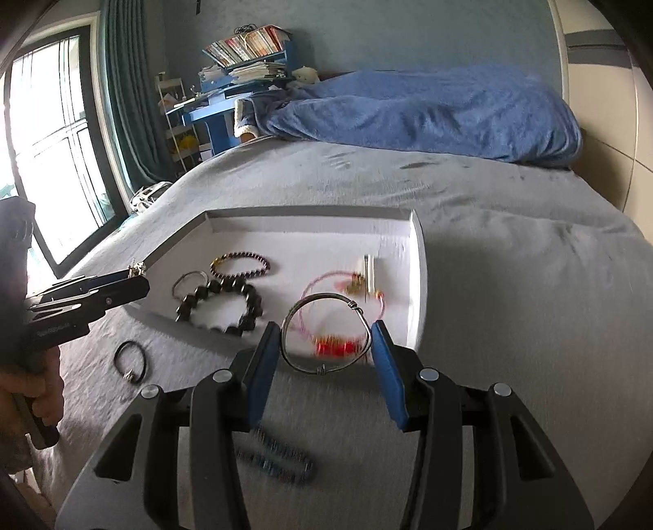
camera to point (216, 126) distance pls
Answer:
Its depth is about 1614 mm.
Would you say point (176, 171) or point (255, 142) is farther from the camera?
Answer:
I think point (176, 171).
Check if point (126, 147) is closer to camera than point (483, 219).
Answer:
No.
What's the camera depth reading for point (379, 278)?
Answer:
229 mm from the camera.
I want to know how far point (443, 396) is from the camera.
Answer:
It's 64 mm away.
What's the distance between point (255, 142) and point (443, 396)?
Answer:
Around 971 mm, point to point.
